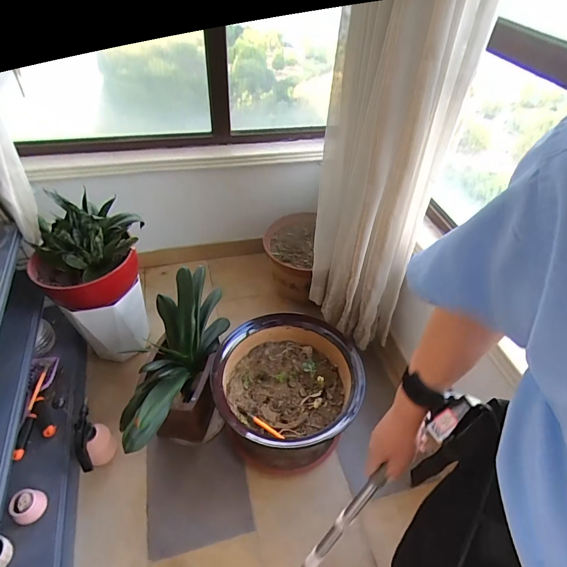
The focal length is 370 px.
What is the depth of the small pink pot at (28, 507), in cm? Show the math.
Edge pixels: (8, 506), (47, 506)
True size ≈ 9.9 cm
Size in the image = 47 − 8 = 39 px
Distance = focal length × true size ÷ size in the image = 370 × 9.9 ÷ 39 = 93.9 cm
